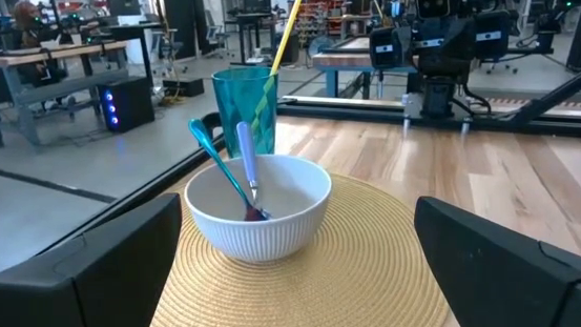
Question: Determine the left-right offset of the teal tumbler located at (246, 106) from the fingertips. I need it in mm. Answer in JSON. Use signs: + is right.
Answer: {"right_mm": -50}

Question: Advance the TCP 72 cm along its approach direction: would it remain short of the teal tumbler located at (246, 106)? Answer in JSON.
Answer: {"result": false}

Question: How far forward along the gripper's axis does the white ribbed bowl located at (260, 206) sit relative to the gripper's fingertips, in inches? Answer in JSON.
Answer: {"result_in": 10}

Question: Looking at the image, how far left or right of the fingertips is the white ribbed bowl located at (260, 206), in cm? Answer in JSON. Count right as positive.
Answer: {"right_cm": -3}

